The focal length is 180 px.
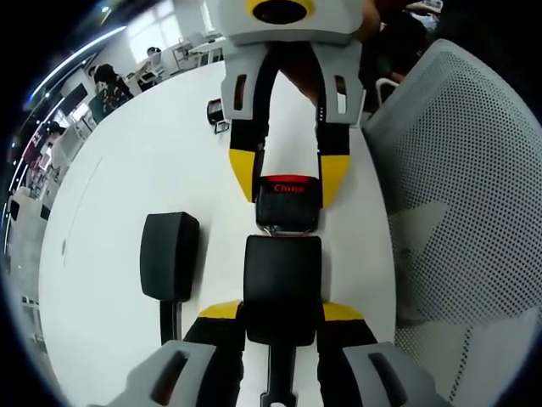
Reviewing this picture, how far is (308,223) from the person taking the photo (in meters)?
0.125

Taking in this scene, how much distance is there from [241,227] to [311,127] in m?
0.149

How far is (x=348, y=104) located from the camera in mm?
97

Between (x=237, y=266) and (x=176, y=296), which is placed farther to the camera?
(x=237, y=266)

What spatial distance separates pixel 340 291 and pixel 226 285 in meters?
0.089

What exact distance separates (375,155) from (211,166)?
0.196 meters

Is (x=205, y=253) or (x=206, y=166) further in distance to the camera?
(x=206, y=166)

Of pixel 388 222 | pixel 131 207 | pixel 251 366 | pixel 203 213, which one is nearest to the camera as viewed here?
pixel 251 366

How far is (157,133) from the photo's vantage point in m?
0.266

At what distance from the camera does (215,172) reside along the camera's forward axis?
7.42 inches

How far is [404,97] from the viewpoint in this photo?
133 mm

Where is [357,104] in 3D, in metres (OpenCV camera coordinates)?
(0.055, -0.066, 0.095)

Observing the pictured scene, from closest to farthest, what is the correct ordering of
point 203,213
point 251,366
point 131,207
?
1. point 251,366
2. point 203,213
3. point 131,207

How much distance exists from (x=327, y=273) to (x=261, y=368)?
93 millimetres

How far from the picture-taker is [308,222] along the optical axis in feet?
0.410

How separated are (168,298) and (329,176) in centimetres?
15.1

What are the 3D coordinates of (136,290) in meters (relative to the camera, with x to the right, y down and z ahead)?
(-0.145, 0.087, 0.134)

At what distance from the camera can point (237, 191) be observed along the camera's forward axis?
0.172 meters

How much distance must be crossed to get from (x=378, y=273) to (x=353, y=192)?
77 mm

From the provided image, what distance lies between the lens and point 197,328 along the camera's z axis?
0.207ft

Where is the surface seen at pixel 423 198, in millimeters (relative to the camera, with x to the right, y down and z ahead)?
(142, -8, 123)

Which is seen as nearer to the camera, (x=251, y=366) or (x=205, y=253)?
(x=251, y=366)

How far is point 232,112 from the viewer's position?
0.375 feet
